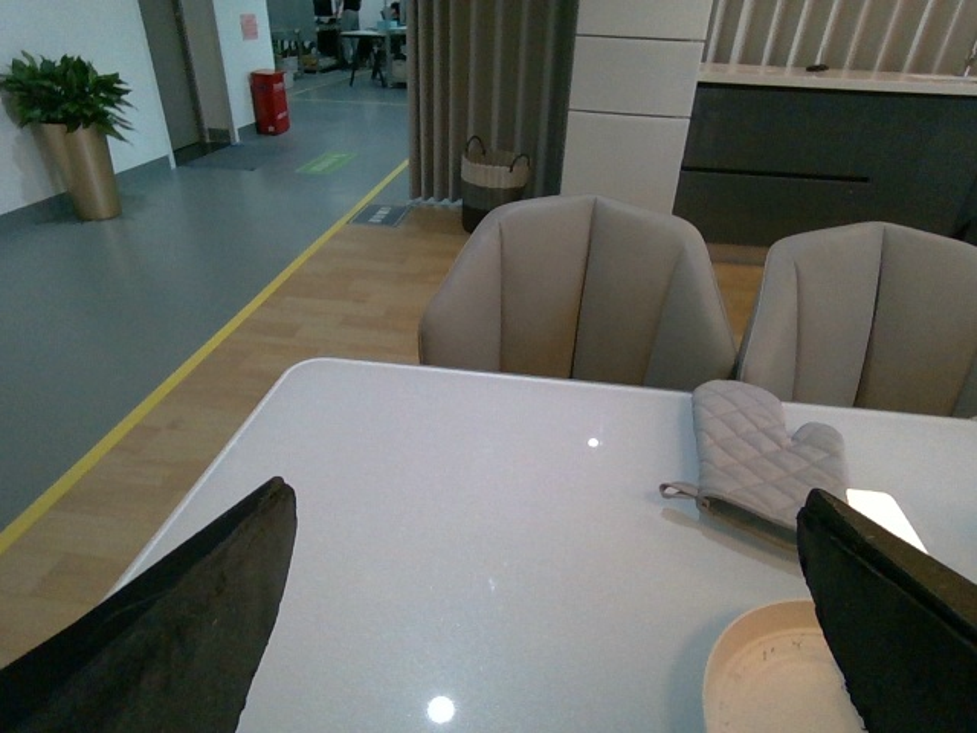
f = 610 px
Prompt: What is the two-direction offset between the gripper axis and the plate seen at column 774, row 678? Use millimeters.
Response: Shift 201 mm right and 342 mm down.

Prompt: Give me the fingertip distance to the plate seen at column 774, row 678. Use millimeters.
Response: Looks like 441 mm.

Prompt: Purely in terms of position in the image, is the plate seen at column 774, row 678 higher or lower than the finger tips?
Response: The plate seen at column 774, row 678 is lower in the image.

